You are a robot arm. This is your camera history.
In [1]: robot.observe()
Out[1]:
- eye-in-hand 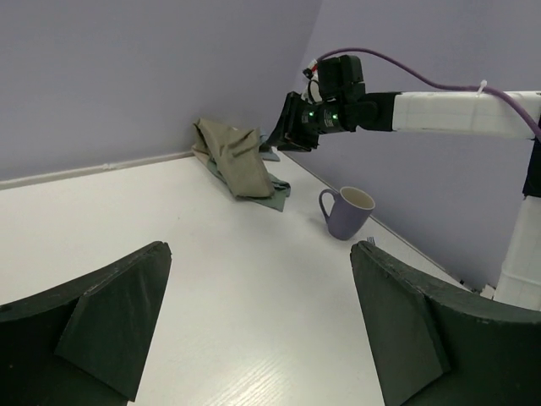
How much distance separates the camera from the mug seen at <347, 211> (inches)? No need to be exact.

28 inches

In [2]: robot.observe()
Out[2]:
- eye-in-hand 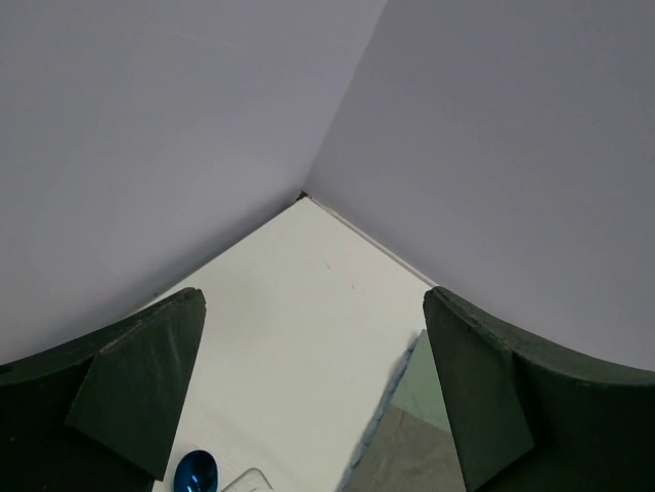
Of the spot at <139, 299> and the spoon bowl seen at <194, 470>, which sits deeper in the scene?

the spot at <139, 299>

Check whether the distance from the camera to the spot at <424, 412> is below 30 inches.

yep

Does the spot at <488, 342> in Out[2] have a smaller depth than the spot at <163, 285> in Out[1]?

yep

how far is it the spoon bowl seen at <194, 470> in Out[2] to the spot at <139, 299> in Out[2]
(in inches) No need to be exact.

9 inches

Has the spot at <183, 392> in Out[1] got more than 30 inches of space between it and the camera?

nope

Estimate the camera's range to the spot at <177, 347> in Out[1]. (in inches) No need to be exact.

17 inches

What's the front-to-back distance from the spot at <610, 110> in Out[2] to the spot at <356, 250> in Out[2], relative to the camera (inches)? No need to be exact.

8 inches

